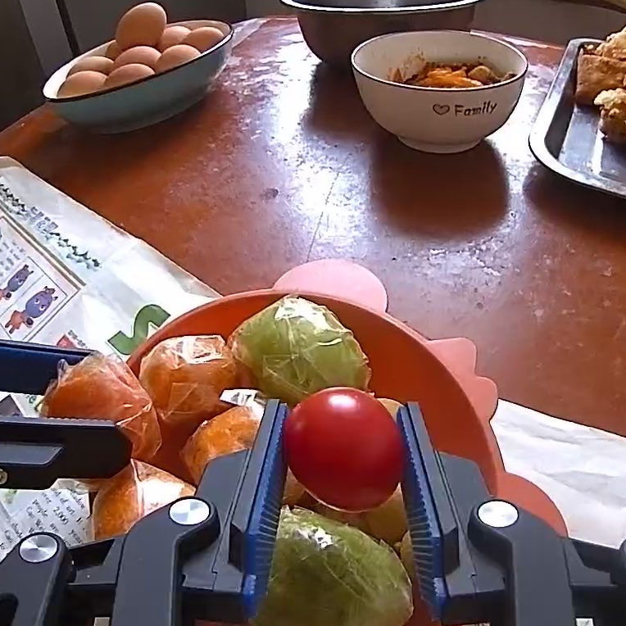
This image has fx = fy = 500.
- the steel bowl at (340, 10)–the red tomato at (345, 450) distance: 0.348 metres
- nearer of the red tomato at (345, 450) and the steel bowl at (340, 10): The red tomato
- grip width for the red tomato at (345, 450): 0.029 metres
